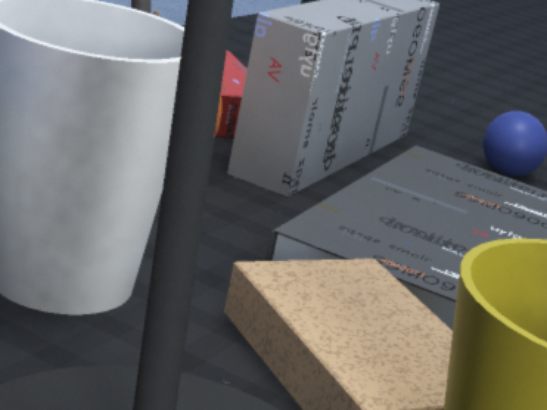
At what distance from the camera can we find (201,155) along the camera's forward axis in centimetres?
31.0

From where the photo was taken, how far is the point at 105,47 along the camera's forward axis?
18.06 inches

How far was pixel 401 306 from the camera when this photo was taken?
44.2cm

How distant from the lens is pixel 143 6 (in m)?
0.61

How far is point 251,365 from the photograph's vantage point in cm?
42.5

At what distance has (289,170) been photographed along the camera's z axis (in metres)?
0.58
